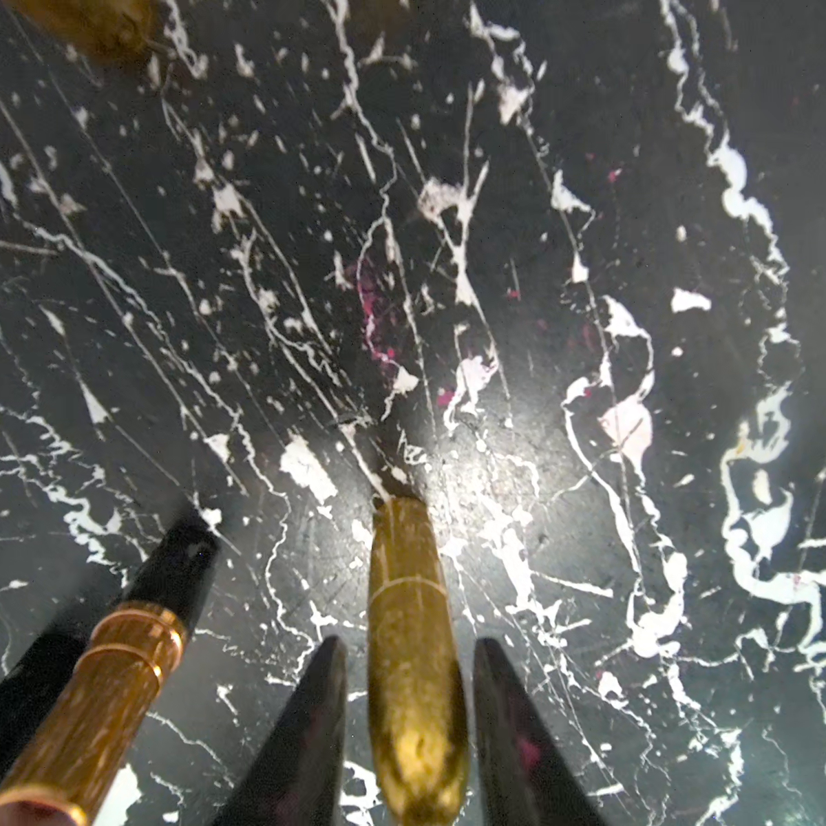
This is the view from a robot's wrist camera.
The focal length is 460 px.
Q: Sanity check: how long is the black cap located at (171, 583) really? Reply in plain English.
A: I'd put the black cap located at (171, 583) at 2.5 cm.
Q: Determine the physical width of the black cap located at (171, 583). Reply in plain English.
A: The black cap located at (171, 583): about 1.7 cm.
